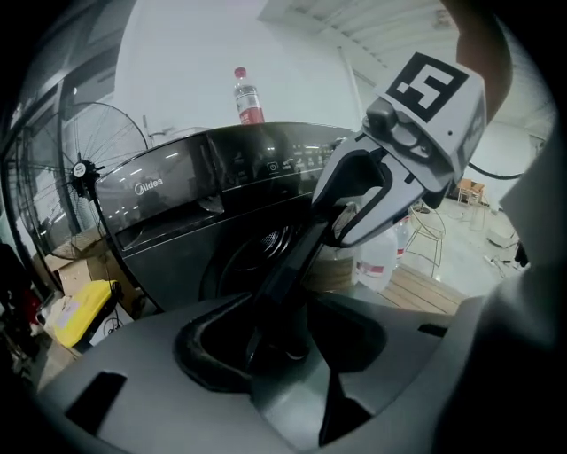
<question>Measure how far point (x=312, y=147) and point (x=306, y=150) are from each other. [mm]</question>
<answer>18</answer>
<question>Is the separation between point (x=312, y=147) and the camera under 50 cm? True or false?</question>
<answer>True</answer>
